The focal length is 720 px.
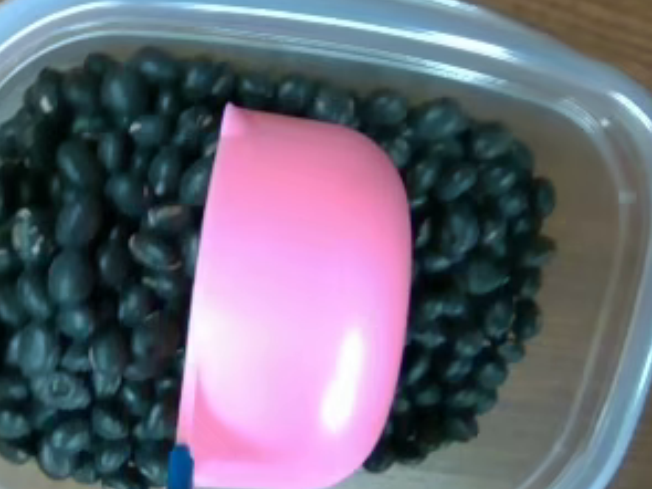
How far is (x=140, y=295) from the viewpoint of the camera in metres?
0.141

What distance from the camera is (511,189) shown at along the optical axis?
0.604 feet

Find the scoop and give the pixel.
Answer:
(295,306)

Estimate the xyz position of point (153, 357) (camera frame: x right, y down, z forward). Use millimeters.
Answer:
(-35, 23, 143)

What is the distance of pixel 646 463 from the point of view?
0.291 m

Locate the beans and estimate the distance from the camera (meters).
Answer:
[76,306], 0.135 meters

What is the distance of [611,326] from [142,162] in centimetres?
18.8

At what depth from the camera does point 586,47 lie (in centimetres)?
24.2

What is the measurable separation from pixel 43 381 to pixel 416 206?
0.093m

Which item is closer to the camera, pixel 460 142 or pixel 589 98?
pixel 589 98

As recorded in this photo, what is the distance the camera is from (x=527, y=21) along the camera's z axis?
9.09 inches

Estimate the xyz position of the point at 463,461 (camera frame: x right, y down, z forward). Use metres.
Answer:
(0.046, 0.075, 0.257)

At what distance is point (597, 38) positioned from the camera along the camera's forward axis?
0.242 metres

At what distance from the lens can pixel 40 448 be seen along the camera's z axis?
14.1 cm

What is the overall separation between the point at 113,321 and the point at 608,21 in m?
0.183

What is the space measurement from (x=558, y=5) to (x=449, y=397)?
0.124 m

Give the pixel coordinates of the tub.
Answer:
[637,217]

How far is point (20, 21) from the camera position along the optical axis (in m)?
0.109

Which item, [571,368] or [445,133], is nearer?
[445,133]

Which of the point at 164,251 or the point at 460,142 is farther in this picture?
the point at 460,142
